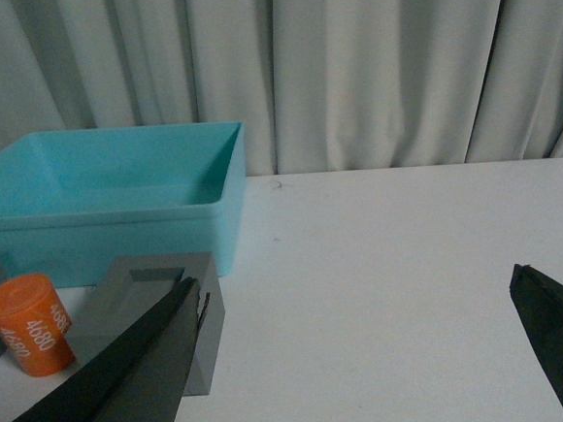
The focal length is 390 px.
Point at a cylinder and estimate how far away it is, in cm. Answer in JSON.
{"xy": [36, 323], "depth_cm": 30.8}
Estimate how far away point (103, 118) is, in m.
0.565
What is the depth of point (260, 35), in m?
0.537
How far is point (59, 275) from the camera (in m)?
0.416
